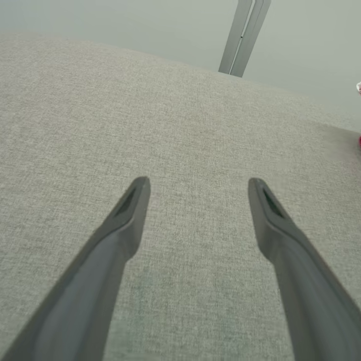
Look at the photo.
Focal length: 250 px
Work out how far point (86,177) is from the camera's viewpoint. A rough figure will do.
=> 7 in.
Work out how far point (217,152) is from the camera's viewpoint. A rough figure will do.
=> 9 in.
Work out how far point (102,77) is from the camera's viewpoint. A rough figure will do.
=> 11 in.
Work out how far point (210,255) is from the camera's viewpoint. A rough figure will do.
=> 6 in.
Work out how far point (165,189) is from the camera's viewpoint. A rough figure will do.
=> 8 in.
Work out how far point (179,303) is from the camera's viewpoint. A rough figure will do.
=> 6 in.
